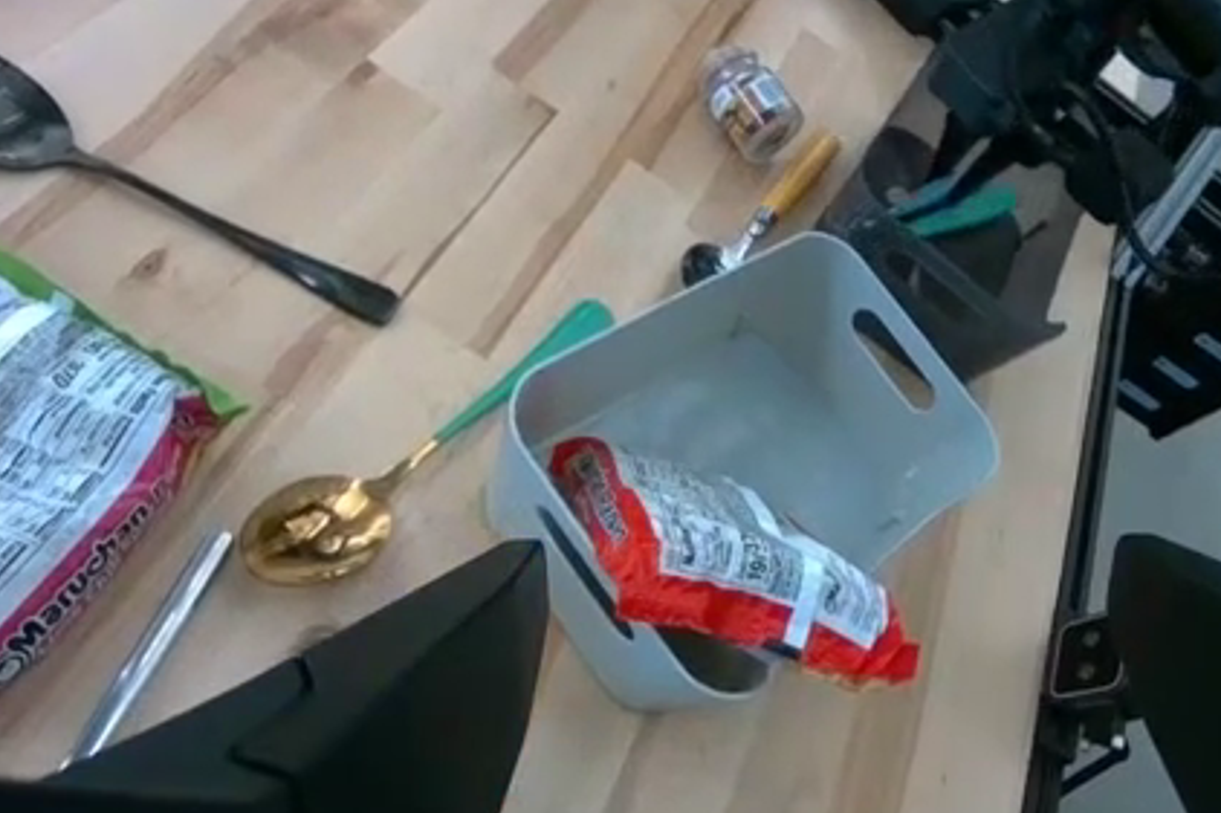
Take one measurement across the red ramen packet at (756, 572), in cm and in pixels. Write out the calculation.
Physical size ≈ 11.5 cm
Opposite edges: (579, 520), (895, 613)
Apparent size = √((895 − 579)² + (613 − 520)²) = 329 px
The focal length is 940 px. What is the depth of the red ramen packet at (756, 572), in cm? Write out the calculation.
Distance from the camera = focal length × physical size ÷ apparent size = 940 × 11.5 ÷ 329 = 32.9 cm
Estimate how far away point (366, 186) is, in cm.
42.5
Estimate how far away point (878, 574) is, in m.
0.458
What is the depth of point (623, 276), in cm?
46.8
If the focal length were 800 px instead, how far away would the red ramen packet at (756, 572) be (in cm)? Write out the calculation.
Distance from the camera = focal length × physical size ÷ apparent size = 800 × 11.5 ÷ 329 = 28.0 cm
